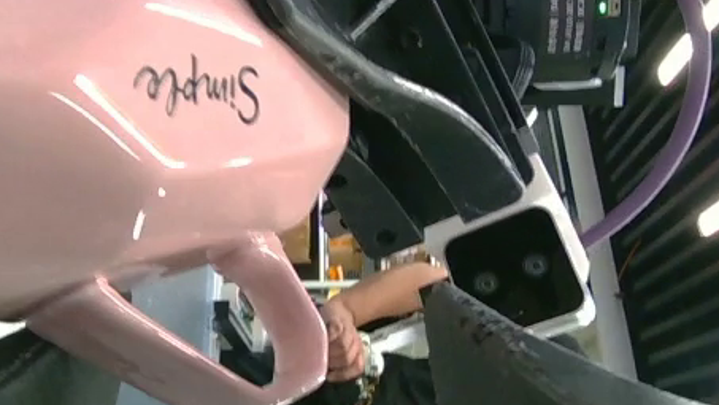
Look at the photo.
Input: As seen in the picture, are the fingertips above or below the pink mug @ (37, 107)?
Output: below
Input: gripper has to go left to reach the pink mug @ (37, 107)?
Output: yes
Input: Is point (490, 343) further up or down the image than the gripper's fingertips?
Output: down
